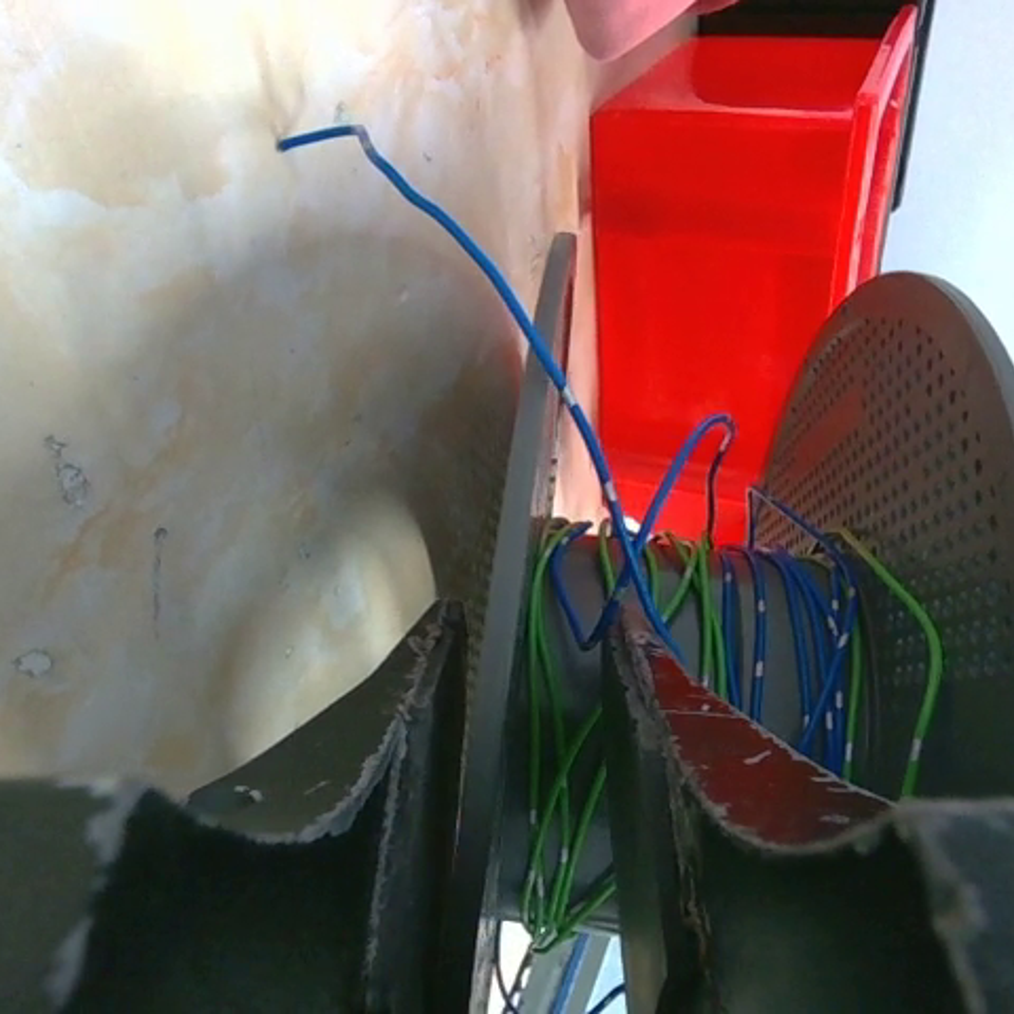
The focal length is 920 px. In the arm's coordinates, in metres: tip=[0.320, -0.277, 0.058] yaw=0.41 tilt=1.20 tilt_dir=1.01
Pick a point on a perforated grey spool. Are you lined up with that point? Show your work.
Perforated grey spool: pixel (909, 463)
Going straight down, the gripper lands at: (292, 575)
Error right in the picture ~ 0.059 m
Error up in the picture ~ 0.019 m
Picture right, in the arm's axes = (cos(yaw), sin(yaw)) = (cos(0.41), sin(0.41)) = (0.917, 0.399)
Picture up, in the arm's axes = (-sin(yaw), cos(yaw)) = (-0.399, 0.917)
Move = error right * picture right + error up * picture up = 0.059 * (0.917, 0.399) + 0.019 * (-0.399, 0.917) = (0.047, 0.041) m
Goal = tip + move = (0.320, -0.277) + (0.047, 0.041) = (0.367, -0.236) m
Length of the move = sqrt(0.047**2 + 0.041**2) = 0.062 m
Lined up (within 0.02 m)? 0.062 >= 0.02, so no
